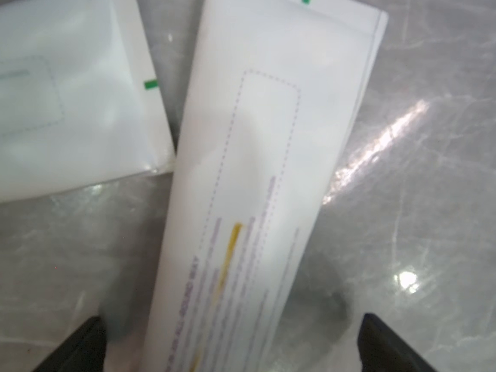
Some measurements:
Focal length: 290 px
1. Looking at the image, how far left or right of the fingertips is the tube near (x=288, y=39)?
right by 1.3cm
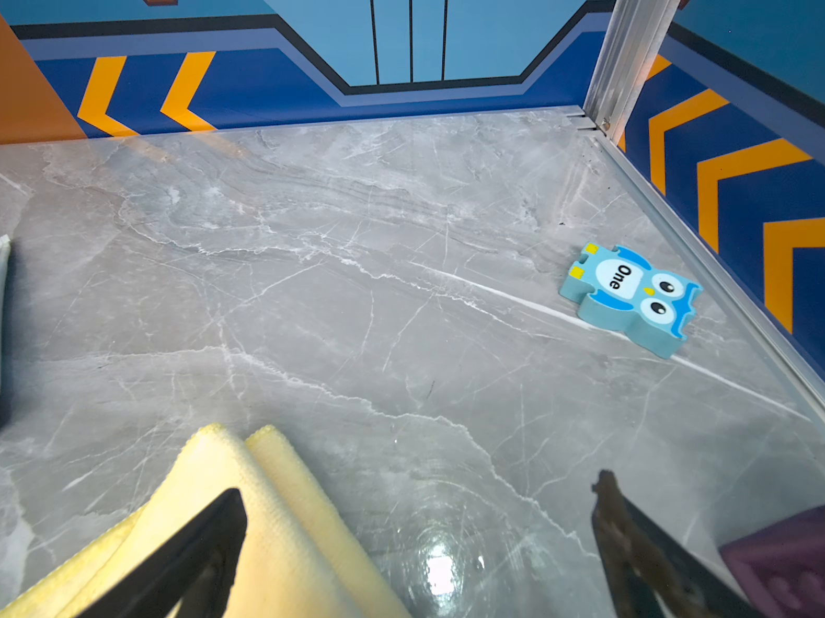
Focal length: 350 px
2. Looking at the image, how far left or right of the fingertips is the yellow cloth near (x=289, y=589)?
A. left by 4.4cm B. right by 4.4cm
A. left by 4.4cm
